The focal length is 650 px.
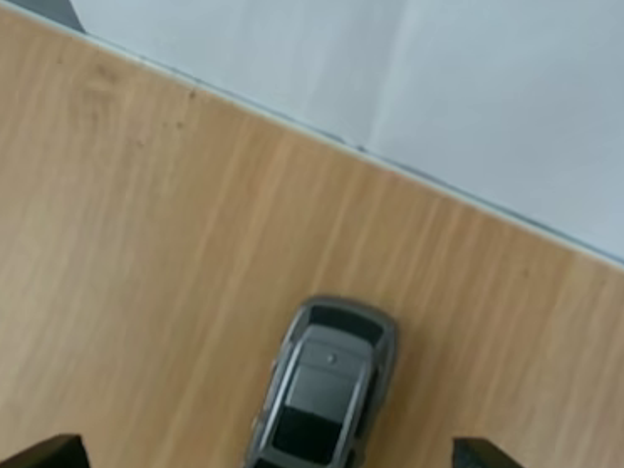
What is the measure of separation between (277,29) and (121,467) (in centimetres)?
11.1

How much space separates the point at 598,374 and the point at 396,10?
0.101 meters

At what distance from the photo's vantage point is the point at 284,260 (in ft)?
0.546

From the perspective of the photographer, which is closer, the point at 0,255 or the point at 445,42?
the point at 445,42

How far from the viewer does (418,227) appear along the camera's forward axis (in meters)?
0.166

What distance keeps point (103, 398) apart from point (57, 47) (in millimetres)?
92

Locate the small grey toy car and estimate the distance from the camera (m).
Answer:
[306,438], 0.137 m

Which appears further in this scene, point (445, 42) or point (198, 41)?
point (198, 41)

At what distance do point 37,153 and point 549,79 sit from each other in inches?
4.96

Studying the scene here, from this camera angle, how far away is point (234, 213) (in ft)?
0.554

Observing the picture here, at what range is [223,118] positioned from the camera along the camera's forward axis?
6.80 inches

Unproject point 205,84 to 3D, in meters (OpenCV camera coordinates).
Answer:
(-0.028, -0.039, 0.175)

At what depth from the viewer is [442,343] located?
161 mm

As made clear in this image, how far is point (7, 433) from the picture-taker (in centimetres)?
16.1

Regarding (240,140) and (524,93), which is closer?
(524,93)

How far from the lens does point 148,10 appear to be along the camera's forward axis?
0.159m

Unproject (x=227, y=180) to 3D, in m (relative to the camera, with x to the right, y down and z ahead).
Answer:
(-0.022, -0.014, 0.170)

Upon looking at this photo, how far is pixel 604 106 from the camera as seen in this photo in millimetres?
125
